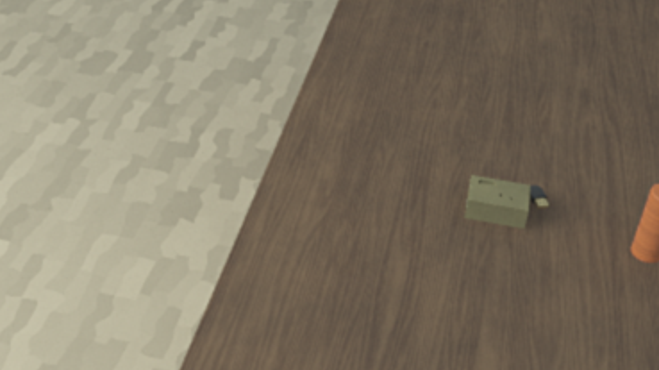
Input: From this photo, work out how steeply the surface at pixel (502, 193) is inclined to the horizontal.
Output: 1 deg
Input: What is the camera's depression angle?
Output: 39 deg
